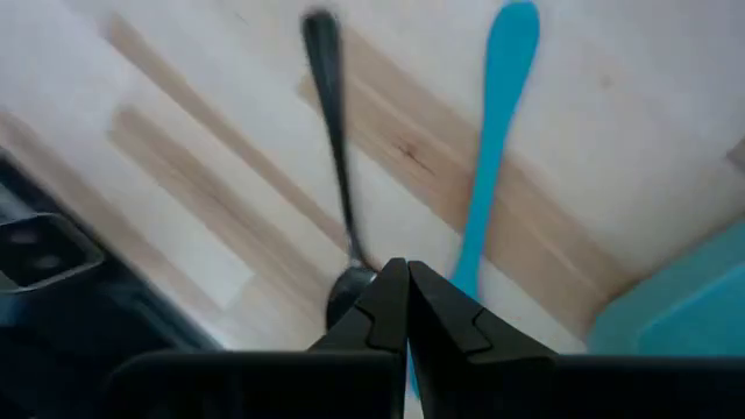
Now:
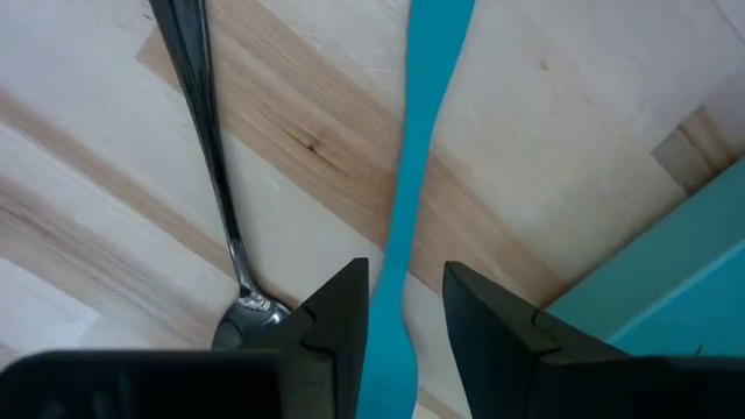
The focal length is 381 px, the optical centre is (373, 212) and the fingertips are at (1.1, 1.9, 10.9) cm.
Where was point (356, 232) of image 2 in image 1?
[441, 220]
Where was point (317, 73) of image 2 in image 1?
[415, 97]
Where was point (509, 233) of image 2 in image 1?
[576, 229]
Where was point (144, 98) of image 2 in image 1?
[296, 118]
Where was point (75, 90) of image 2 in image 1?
[256, 114]
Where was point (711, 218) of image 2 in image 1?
out of view
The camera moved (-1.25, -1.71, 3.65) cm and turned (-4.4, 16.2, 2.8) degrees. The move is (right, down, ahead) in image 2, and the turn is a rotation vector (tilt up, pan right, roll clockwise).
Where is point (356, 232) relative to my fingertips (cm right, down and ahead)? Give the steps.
Same point in image 1: (441, 220)
Lens distortion: small
With the camera's turn undone = (441, 220) rotated by (4.4, -16.2, -2.8) degrees = (332, 190)
Parallax in y = 190 − 232 = -42 px
Pixels from centre = 190 − 212 = -22 px
Depth = (focal length × move down − pixels from centre × move ahead) ÷ parallax = (381 × (-1.71) − (-22) × 3.65) ÷ (-42) = (-651.51 − (-80.3)) ÷ (-42) = -571.21 ÷ (-42) = 13.6 cm
Right of the camera = (x − centre x) × depth ÷ focal length = (356 − 373) × 13.6 ÷ 381 = -0.6 cm
Down from the camera = (y − centre y) × depth ÷ focal length = (232 − 212) × 13.6 ÷ 381 = 0.7 cm
Offset = (right, down, depth) − fingertips = (-0.6, 0.7, 13.6) − (1.1, 1.9, 10.9) = (-1.7, -1.2, 2.7) cm
Would closing now pinch that exact spot? no
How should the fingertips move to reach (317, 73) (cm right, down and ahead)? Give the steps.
Same point in image 1: (415, 97)
Lens distortion: small, but the parallax is too slight for a reliable depth
Depth by eye ≈ 12.1 cm
Right of the camera = (x − centre x) × depth ÷ focal length = (317 − 373) × 12.1 ÷ 381 = -1.8 cm
Down from the camera = (y − centre y) × depth ÷ focal length = (73 − 212) × 12.1 ÷ 381 = -4.4 cm
Offset = (right, down, depth) − fingertips = (-1.8, -4.4, 12.1) − (1.1, 1.9, 10.9) = (-2.9, -6.3, 1.2) cm
Would closing now pinch that exact spot? no
